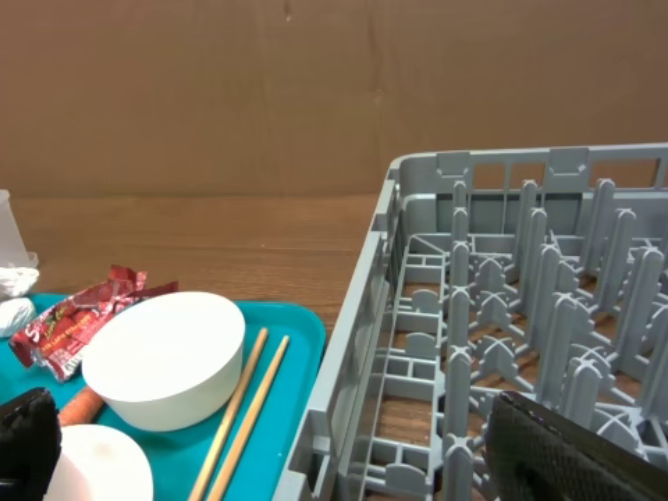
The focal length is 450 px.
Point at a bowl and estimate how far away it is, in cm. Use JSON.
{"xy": [162, 359], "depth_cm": 32.9}
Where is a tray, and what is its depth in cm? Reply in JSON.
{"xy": [178, 447], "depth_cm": 30.3}
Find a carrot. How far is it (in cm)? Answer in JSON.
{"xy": [82, 408], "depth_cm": 32.3}
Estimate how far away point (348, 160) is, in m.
0.617
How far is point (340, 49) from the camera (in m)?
0.553
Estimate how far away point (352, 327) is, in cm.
23.1
